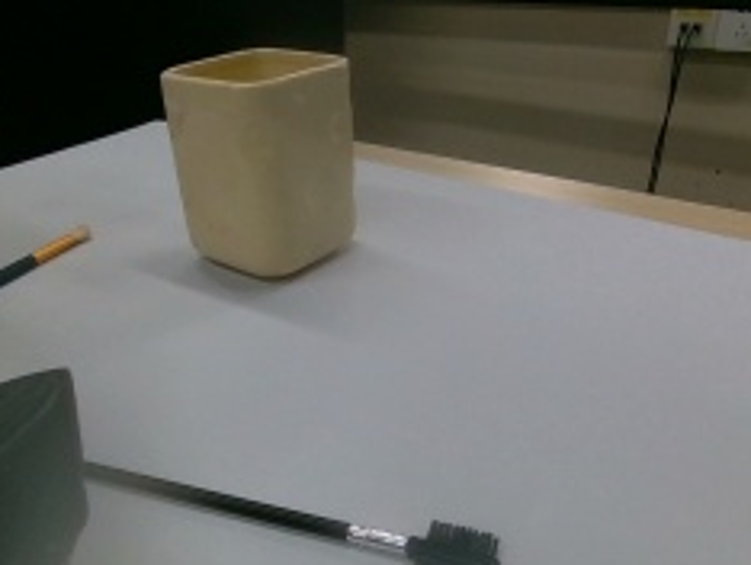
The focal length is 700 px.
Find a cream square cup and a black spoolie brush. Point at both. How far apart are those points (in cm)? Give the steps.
Cream square cup: pixel (255, 101), depth ≈ 33.8 cm
Black spoolie brush: pixel (454, 556), depth ≈ 21.8 cm
Gap across the image ≈ 20.2 cm
Depth gap = 33.8 - 21.8 = 12.0 cm
Straight-line distance = sqrt(gap across the image^2 + depth gap^2) = sqrt(20.2^2 + 12.0^2) = 23.5 cm
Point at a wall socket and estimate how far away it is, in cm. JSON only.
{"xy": [736, 30], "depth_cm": 123.0}
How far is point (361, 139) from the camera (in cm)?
181.8
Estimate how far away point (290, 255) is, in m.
0.387
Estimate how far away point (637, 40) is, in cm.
133.7
